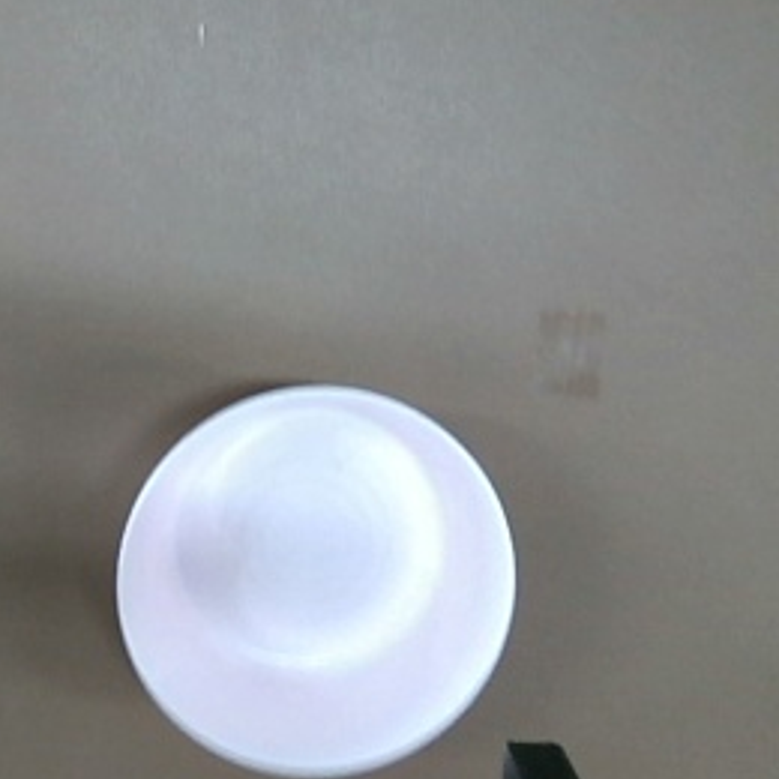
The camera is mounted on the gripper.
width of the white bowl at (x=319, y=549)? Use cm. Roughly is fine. 13
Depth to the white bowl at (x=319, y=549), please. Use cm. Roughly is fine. 40
